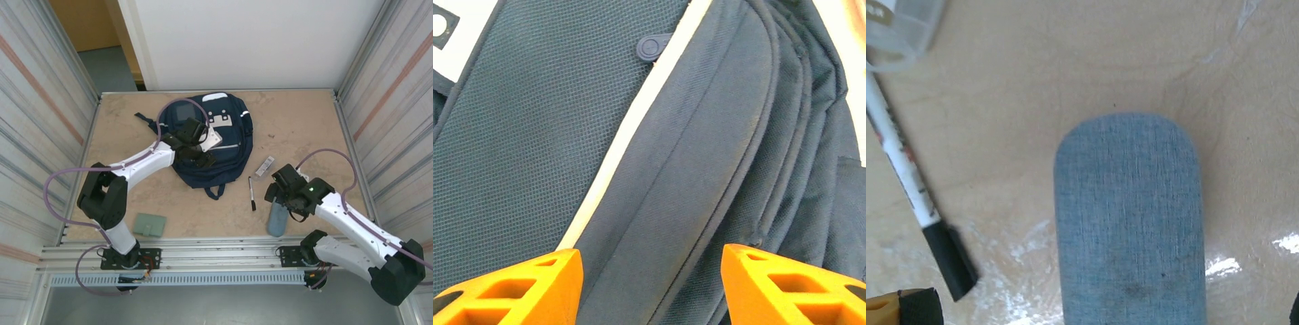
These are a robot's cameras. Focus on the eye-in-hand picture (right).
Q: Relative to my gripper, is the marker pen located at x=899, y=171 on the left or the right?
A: Left
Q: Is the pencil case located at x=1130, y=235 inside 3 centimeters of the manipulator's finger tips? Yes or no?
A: No
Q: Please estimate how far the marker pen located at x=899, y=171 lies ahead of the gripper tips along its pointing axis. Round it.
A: About 9 centimeters
